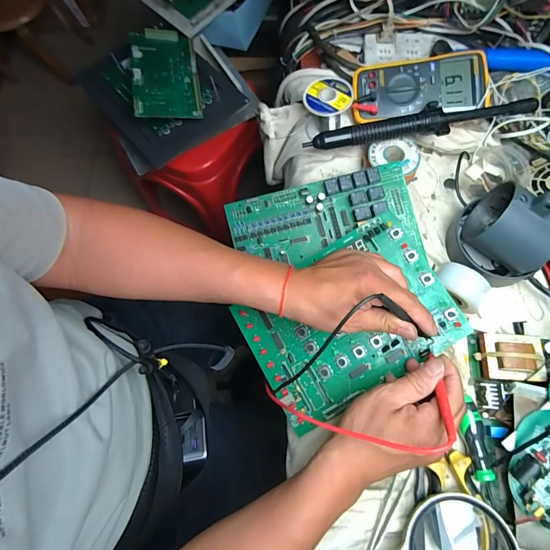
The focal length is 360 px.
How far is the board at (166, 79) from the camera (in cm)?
69.0
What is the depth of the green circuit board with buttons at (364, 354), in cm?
39.5
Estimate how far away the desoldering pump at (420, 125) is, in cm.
47.9
